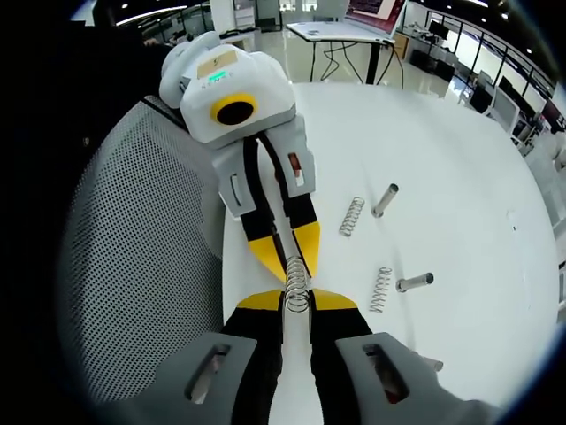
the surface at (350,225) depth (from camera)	22.3 cm.
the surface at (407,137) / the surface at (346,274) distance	29.8 cm.
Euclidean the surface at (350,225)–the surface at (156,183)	23.7 cm.
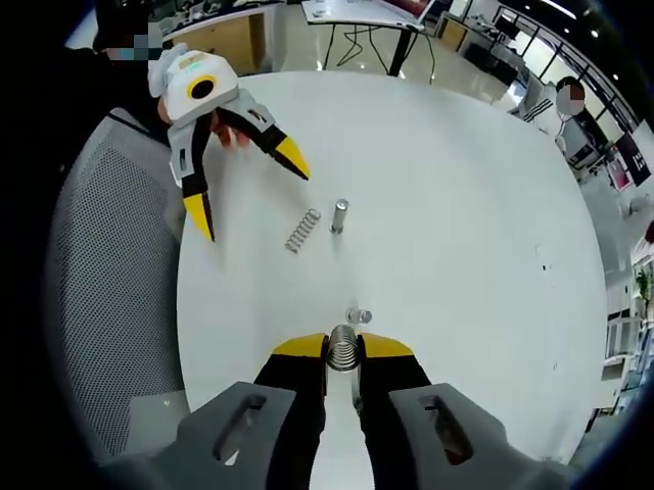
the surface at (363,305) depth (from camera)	22.1 cm.
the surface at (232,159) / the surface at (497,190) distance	44.6 cm.
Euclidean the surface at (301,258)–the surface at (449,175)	26.0 cm.
